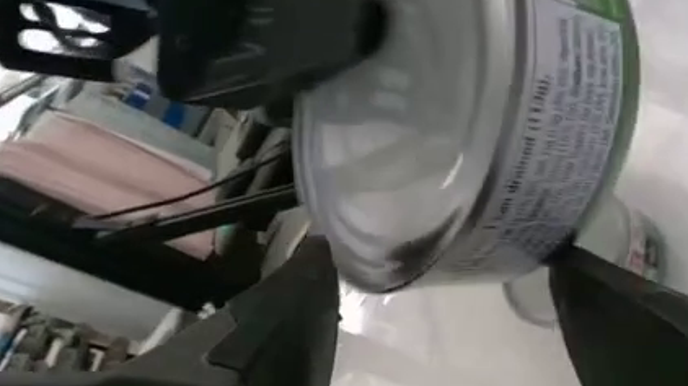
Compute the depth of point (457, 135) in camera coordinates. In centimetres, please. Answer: 9.8 centimetres
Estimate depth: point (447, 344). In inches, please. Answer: 15.2 inches
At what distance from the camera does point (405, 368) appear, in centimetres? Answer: 41.8 centimetres
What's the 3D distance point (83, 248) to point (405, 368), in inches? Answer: 13.3 inches
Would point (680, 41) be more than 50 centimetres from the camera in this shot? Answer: Nope
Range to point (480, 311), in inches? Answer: 14.5 inches
